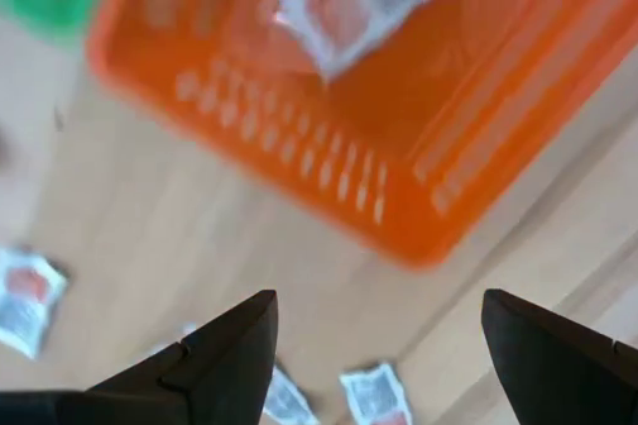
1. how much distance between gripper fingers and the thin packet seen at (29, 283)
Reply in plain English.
About 18.7 centimetres from the thin packet seen at (29, 283).
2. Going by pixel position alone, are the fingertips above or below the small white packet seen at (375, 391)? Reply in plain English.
In the frame, the fingertips are above the small white packet seen at (375, 391).
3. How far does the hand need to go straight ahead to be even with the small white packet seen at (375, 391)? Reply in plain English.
8.3 centimetres more.
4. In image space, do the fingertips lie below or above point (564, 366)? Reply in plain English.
In the frame, the fingertips are above point (564, 366).
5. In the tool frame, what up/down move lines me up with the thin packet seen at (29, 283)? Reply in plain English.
The up/down move of the end effector in its own frame that lines it up with the thin packet seen at (29, 283) is 3.7 centimetres down.
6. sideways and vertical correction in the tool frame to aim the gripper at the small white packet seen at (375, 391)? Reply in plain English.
To center the small white packet seen at (375, 391) on the tool axis, the gripper moves 0.9 centimetres right and 10.2 centimetres down.
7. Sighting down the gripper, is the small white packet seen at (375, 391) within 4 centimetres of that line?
No.
